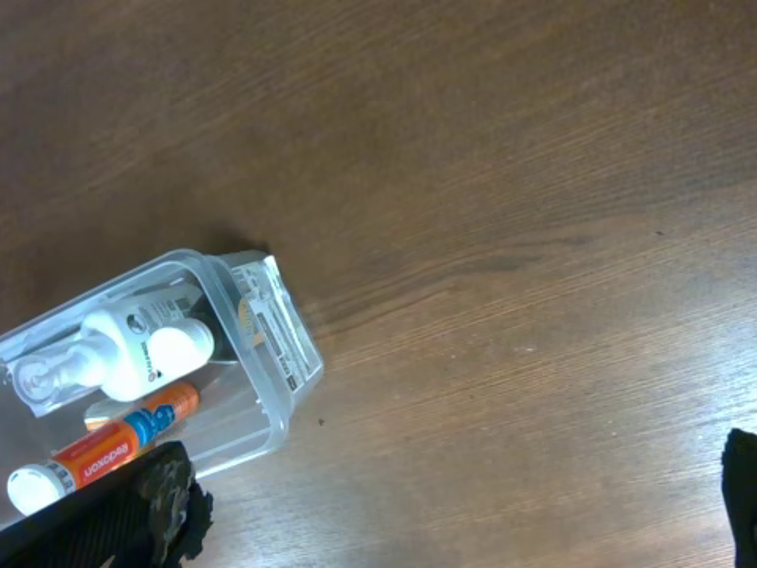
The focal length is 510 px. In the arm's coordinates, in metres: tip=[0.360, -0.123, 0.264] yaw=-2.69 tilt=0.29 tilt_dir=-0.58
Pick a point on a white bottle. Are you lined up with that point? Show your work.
White bottle: at (103, 362)
Spot straight below the gripper: (498, 262)
Offset right in the image ≈ -0.225 m
Offset up in the image ≈ -0.050 m
Image right, in the arm's axes = (cos(yaw), sin(yaw)) = (cos(-2.69), sin(-2.69)) = (-0.900, -0.436)
Image up, in the arm's axes = (-sin(yaw), cos(yaw)) = (0.436, -0.900)
Move = offset right × image right + offset up × image up = -0.225 × (-0.900, -0.436) + (-0.050) × (0.436, -0.900) = (0.181, 0.143) m
New position = tip + move = (0.360, -0.123) + (0.181, 0.143) = (0.541, 0.020) m
Length of the move = √(0.181² + 0.143²) = 0.231 m
Lined up (within 0.02 m)? 0.231 ≥ 0.02, so no
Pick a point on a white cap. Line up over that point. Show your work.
White cap: at (180, 344)
Spot straight below the gripper: (498, 262)
Offset right in the image ≈ -0.170 m
Offset up in the image ≈ -0.035 m
Image right, in the arm's axes = (cos(yaw), sin(yaw)) = (cos(-2.69), sin(-2.69)) = (-0.900, -0.436)
Image up, in the arm's axes = (-sin(yaw), cos(yaw)) = (0.436, -0.900)
Move = offset right × image right + offset up × image up = -0.170 × (-0.900, -0.436) + (-0.035) × (0.436, -0.900) = (0.138, 0.106) m
New position = tip + move = (0.360, -0.123) + (0.138, 0.106) = (0.498, -0.017) m
Length of the move = √(0.138² + 0.106²) = 0.174 m
Lined up before the move (within 0.02 m)? 0.174 ≥ 0.02, so no
